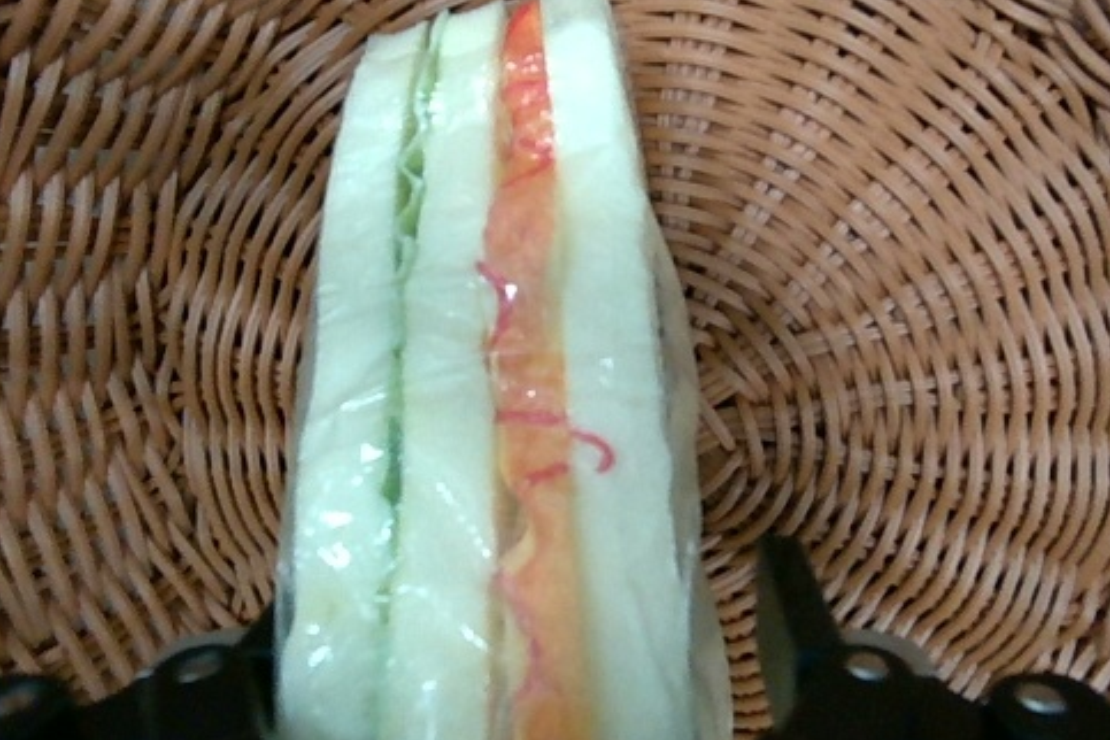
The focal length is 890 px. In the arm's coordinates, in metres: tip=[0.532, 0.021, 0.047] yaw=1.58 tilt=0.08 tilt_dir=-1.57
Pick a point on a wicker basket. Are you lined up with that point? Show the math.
Wicker basket: at (996, 180)
Going straight down, the gripper lands at: (589, 494)
Gap right in the picture ≈ 0.083 m
Gap up in the picture ≈ 0.069 m
Picture right, in the arm's axes = (cos(yaw), sin(yaw)) = (cos(1.58), sin(1.58)) = (-0.009, 1.000)
Picture up, in the arm's axes = (-sin(yaw), cos(yaw)) = (-1.000, -0.009)
Move = gap right × picture right + gap up × picture up = 0.083 × (-0.009, 1.000) + 0.069 × (-1.000, -0.009) = (-0.070, 0.082) m
Goal = tip + move = (0.532, 0.021) + (-0.070, 0.082) = (0.462, 0.103) m
Length of the move = √((-0.070)² + 0.082²) = 0.108 m
Lined up (within 0.02 m)? 0.108 ≥ 0.02, so no
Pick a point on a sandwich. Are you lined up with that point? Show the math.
Sandwich: at (490, 407)
Going straight down, the gripper lands at: (589, 494)
Gap right in the picture ≈ -0.003 m
Gap up in the picture ≈ 0.045 m
Picture right, in the arm's axes = (cos(yaw), sin(yaw)) = (cos(1.58), sin(1.58)) = (-0.009, 1.000)
Picture up, in the arm's axes = (-sin(yaw), cos(yaw)) = (-1.000, -0.009)
Move = gap right × picture right + gap up × picture up = -0.003 × (-0.009, 1.000) + 0.045 × (-1.000, -0.009) = (-0.045, -0.003) m
Goal = tip + move = (0.532, 0.021) + (-0.045, -0.003) = (0.487, 0.018) m
Length of the move = √((-0.045)² + (-0.003)²) = 0.045 m
Lined up (within 0.02 m)? 0.045 ≥ 0.02, so no
